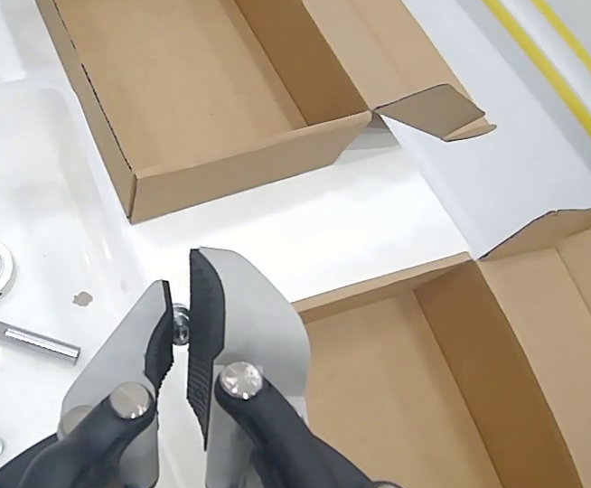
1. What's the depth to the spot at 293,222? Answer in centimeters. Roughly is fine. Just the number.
40
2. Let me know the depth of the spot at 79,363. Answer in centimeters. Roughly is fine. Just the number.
28
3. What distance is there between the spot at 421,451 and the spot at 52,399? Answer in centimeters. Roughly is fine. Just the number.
29
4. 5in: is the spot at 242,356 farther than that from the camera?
No
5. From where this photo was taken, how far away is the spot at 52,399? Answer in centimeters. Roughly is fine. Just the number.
26
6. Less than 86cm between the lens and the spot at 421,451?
Yes
